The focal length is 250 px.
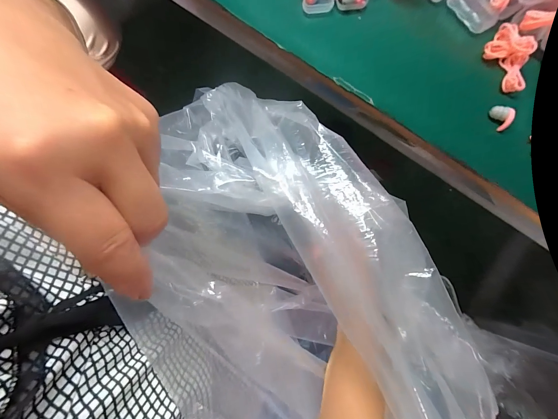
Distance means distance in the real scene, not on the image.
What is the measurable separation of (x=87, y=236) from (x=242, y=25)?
0.312 metres

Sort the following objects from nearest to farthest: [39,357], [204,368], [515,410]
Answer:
[39,357] → [204,368] → [515,410]

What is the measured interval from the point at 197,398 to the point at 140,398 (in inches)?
1.73

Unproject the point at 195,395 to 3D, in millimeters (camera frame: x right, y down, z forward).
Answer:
(-63, 141, 190)

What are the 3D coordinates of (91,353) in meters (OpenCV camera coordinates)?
(-0.115, 0.088, 0.155)

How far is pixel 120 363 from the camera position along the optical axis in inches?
6.50

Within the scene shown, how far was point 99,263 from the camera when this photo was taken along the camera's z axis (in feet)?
0.318

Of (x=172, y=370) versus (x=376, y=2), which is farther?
(x=376, y=2)

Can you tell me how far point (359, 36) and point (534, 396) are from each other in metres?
0.950

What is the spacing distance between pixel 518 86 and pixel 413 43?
12.3 cm

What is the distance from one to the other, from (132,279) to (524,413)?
1023mm

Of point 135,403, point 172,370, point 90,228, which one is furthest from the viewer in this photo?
point 172,370

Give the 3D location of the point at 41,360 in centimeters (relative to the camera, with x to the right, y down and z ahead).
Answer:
(-13.0, 8.3, 13.8)

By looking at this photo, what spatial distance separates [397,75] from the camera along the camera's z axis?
1.059 feet

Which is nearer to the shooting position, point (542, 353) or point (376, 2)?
point (376, 2)

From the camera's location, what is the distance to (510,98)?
0.277m

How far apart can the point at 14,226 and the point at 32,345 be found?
73 mm

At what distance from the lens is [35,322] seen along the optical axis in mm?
134

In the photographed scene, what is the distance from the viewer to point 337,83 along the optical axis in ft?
0.921

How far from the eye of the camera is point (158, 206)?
0.369ft

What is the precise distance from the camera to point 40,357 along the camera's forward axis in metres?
0.138

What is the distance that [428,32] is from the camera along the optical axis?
0.303 metres

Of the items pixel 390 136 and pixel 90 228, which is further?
pixel 390 136
